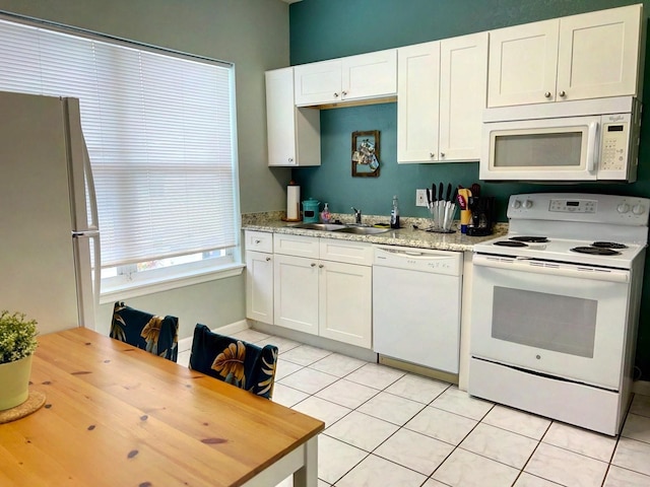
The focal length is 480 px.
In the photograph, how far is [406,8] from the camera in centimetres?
360

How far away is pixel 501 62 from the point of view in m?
2.86

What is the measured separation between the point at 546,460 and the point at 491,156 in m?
1.69

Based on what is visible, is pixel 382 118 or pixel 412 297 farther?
pixel 382 118

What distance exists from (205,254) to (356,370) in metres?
1.56

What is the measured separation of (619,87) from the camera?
2504 mm

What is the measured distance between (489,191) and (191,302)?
2369 millimetres

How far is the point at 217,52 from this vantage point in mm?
3768

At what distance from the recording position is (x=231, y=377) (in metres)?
1.54

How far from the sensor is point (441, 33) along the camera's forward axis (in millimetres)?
3461

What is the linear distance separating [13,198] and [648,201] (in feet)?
10.2

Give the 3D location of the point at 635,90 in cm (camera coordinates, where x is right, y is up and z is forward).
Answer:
(161, 79, 248)

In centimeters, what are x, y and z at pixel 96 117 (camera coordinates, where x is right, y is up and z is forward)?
(-146, 81, 306)

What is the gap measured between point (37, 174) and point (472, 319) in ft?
7.57

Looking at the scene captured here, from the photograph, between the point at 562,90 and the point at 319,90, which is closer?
the point at 562,90

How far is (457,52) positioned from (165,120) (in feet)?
6.80

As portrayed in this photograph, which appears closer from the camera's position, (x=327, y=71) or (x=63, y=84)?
(x=63, y=84)

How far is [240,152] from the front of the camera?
4012 mm

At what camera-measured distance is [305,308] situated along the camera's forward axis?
12.2ft

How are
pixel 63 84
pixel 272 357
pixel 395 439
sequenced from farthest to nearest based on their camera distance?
pixel 63 84
pixel 395 439
pixel 272 357

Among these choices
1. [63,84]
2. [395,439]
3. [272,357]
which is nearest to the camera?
[272,357]

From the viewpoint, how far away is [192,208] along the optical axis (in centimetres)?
370

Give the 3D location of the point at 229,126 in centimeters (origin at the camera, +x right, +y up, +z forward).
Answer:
(-79, 97, 396)
